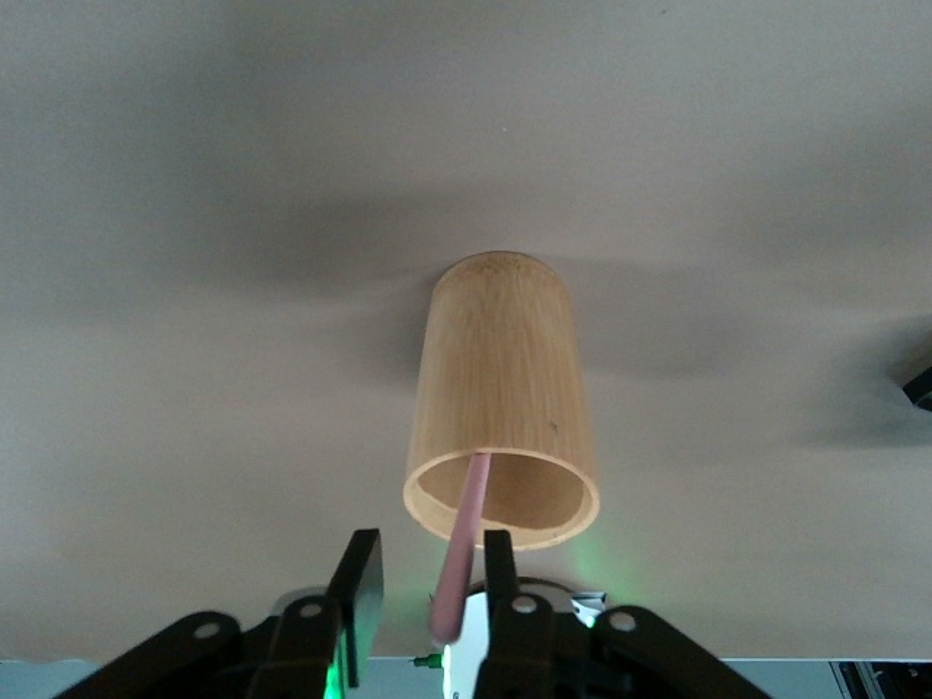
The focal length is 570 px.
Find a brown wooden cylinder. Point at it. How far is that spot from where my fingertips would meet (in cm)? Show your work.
Where the fingertips would meet: pixel (432, 557), depth ~ 16.4 cm
Brown wooden cylinder: pixel (503, 395), depth ~ 23.2 cm
Ahead = object depth - fingertip depth = 23.2 - 16.4 = 6.8 cm
Right of the fingertips ~ 2.5 cm
Down from the fingertips ~ -4.2 cm
Straight-line distance = sqrt(ahead**2 + right**2 + down**2) = sqrt(6.8**2 + 2.5**2 + (-4.2)**2) = 8.4 cm
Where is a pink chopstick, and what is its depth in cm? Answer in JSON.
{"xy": [465, 548], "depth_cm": 17.3}
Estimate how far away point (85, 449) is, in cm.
43.5
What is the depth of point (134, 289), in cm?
32.1
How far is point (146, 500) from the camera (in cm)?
48.5
